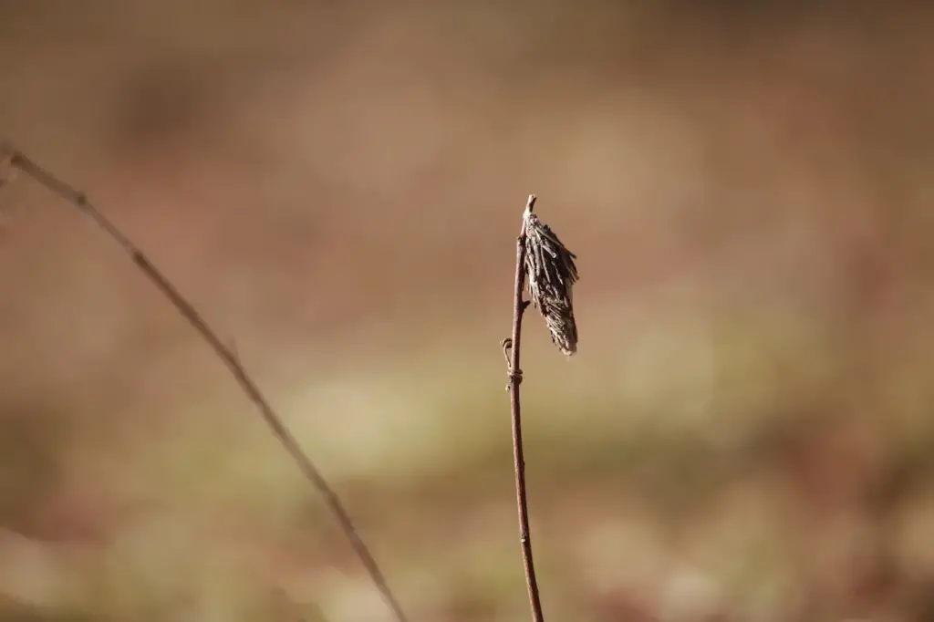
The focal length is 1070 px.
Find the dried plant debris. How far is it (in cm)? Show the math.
Position in the image: (551, 280)
Opposite edges: (531, 202), (570, 355)
Apparent size = √((570 − 531)² + (355 − 202)²) = 158 px
Actual size ≈ 4.0 cm
Distance = focal length × actual size / apparent size = 1070 × 4.0 / 158 = 27.1 cm
